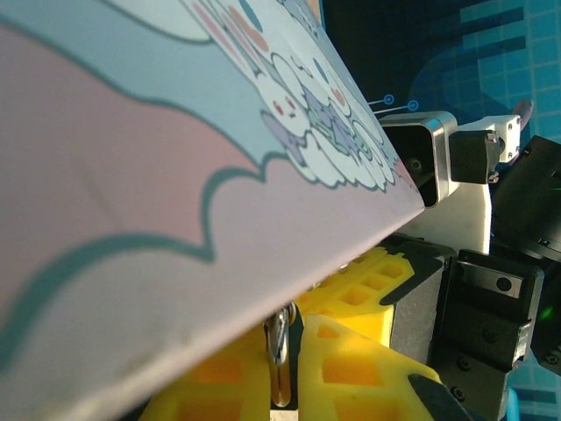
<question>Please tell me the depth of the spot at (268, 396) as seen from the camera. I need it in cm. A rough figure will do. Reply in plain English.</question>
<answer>The spot at (268, 396) lies at roughly 6 centimeters from the camera.</answer>
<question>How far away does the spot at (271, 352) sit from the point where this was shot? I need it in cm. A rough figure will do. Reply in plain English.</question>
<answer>Judging by eye, the spot at (271, 352) is 7 centimeters from the camera.</answer>
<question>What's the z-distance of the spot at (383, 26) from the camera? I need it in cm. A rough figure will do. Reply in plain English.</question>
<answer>The z-distance from the camera to the spot at (383, 26) is 60 centimeters.</answer>
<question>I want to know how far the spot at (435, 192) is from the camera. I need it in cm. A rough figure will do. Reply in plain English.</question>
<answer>The photo places the spot at (435, 192) at a depth of 16 centimeters.</answer>
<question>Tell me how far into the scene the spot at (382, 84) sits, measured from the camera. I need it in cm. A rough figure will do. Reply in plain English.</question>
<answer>From the lens, the spot at (382, 84) is about 61 centimeters away.</answer>
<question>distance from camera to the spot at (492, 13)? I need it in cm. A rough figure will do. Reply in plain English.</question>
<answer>The distance from the camera to the spot at (492, 13) is 54 centimeters.</answer>
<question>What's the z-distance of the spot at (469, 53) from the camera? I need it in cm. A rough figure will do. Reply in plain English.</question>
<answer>The spot at (469, 53) lies at roughly 55 centimeters from the camera.</answer>
